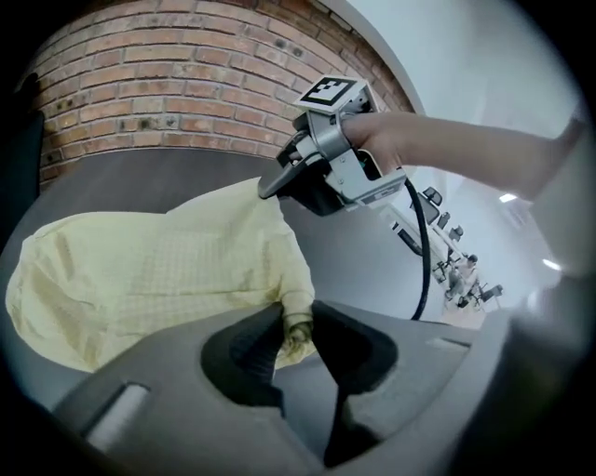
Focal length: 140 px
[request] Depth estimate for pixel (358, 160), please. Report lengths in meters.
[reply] I'd estimate 0.121 m.
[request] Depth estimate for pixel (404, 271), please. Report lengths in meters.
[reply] I'd estimate 0.329 m.
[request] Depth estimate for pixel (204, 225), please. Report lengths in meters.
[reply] I'd estimate 0.177 m.
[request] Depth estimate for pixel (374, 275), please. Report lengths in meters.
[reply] I'd estimate 0.270 m.
